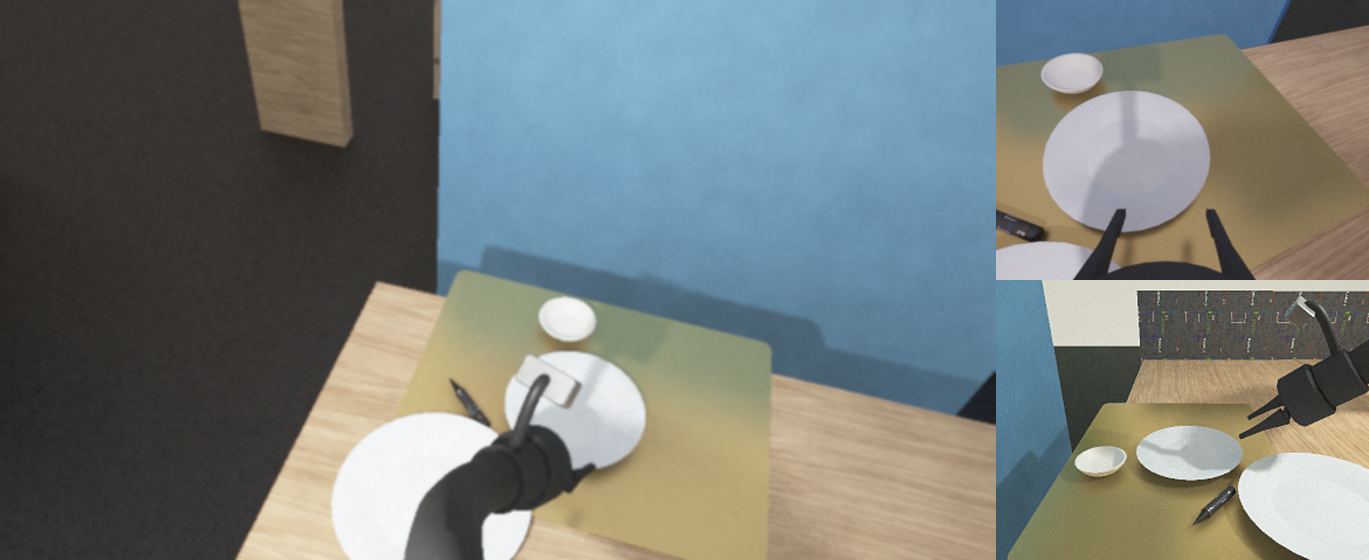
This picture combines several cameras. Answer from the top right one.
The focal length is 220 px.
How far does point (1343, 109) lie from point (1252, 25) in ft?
2.13

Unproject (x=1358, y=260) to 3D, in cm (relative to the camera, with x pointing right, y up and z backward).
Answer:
(17.9, -12.4, -23.4)

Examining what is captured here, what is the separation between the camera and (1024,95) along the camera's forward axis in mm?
296

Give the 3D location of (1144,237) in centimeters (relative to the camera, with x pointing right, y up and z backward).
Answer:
(-3.8, -9.6, -21.6)

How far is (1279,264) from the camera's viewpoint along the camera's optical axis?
221 millimetres

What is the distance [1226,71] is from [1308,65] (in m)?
0.17

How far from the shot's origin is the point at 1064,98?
0.990ft

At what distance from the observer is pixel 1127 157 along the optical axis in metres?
0.26

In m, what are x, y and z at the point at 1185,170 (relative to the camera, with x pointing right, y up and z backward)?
(0.003, -0.035, -0.252)

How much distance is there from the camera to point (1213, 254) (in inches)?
8.51

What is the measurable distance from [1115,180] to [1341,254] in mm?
249

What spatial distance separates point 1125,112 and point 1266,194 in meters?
0.20

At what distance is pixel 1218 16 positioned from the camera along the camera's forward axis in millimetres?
777

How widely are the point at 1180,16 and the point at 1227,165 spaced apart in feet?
2.03

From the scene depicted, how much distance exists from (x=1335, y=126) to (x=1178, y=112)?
24.0cm

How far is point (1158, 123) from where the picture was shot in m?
0.29

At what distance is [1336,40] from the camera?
1.634 feet

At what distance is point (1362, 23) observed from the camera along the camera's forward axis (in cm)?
212.4
